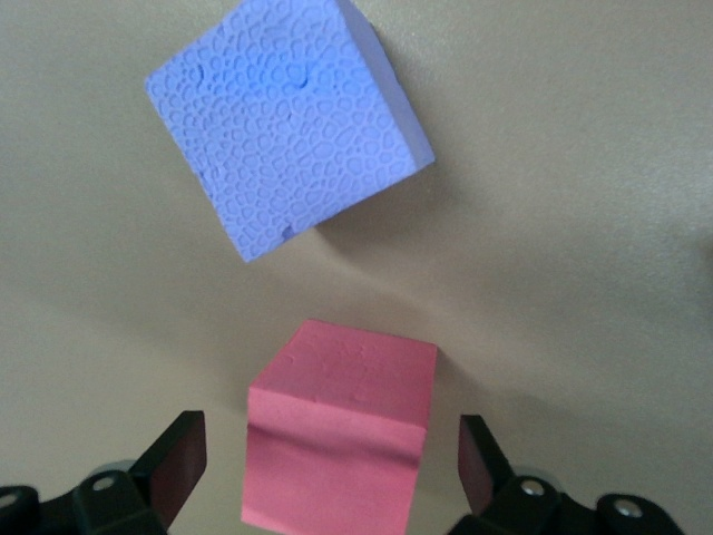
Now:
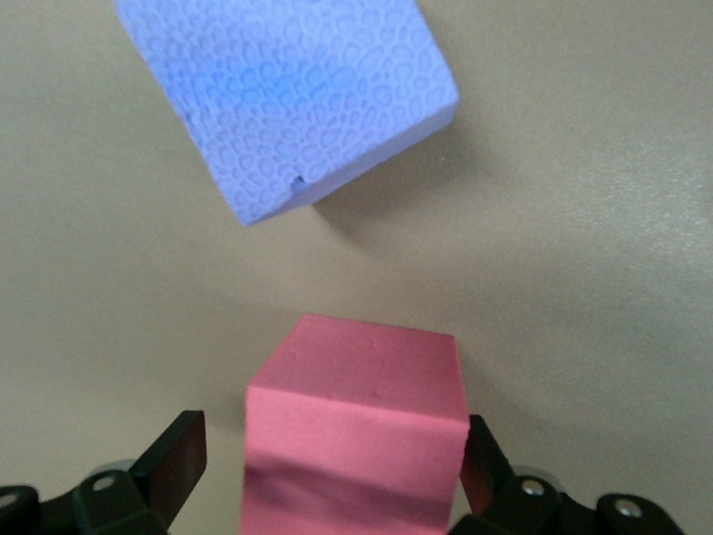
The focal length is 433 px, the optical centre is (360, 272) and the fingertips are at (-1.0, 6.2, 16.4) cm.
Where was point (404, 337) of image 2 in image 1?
[390, 344]
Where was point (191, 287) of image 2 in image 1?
[211, 291]
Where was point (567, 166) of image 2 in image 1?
[541, 200]
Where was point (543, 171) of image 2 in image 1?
[518, 203]
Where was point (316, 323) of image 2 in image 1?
[315, 329]
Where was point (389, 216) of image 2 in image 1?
[380, 238]
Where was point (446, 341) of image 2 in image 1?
[427, 349]
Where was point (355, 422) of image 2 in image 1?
[334, 421]
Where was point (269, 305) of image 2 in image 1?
[276, 310]
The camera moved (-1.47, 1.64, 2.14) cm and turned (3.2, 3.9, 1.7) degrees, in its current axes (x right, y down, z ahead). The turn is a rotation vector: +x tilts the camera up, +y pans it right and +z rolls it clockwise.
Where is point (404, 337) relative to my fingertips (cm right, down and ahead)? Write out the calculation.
Same point in image 1: (390, 344)
Lens distortion: small
Without the rotation = (390, 344) rotated by (-3.2, -3.9, -1.7) degrees = (363, 368)
Parallax in x = 363 − 404 = -41 px
Pixels from centre = 363 − 360 = 3 px
Depth = (focal length × move right − pixels from centre × move ahead) / parallax = (433 × (-1.47) − 3 × 2.14) / (-41) = (-636.51 − 6.42) / (-41) = -642.93 / (-41) = 15.7 cm
Right of the camera = (x − centre x) × depth / focal length = (404 − 360) × 15.7 / 433 = 1.6 cm
Down from the camera = (y − centre y) × depth / focal length = (337 − 272) × 15.7 / 433 = 2.4 cm
From the fingertips = (right, down, depth) − fingertips = (1.6, 2.4, 15.7) − (-1.0, 6.2, 16.4) = (2.6, -3.8, -0.7) cm
Between the fingers? no
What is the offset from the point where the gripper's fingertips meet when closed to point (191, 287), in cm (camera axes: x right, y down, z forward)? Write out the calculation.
Same point in image 1: (211, 291)
Lens distortion: small
Without the rotation = (211, 291) rotated by (-3.2, -3.9, -1.7) degrees = (177, 321)
Parallax in y = 321 − 287 = 34 px
Pixels from centre = 321 − 272 = 49 px
Depth = (focal length × move down − pixels from centre × move ahead) / parallax = (433 × 1.64 − 49 × 2.14) / 34 = (710.12 − 104.86) / 34 = 605.26 / 34 = 17.8 cm
Right of the camera = (x − centre x) × depth / focal length = (191 − 360) × 17.8 / 433 = -6.9 cm
Down from the camera = (y − centre y) × depth / focal length = (287 − 272) × 17.8 / 433 = 0.6 cm
From the fingertips = (right, down, depth) − fingertips = (-6.9, 0.6, 17.8) − (-1.0, 6.2, 16.4) = (-5.9, -5.6, 1.4) cm
Between the fingers? no
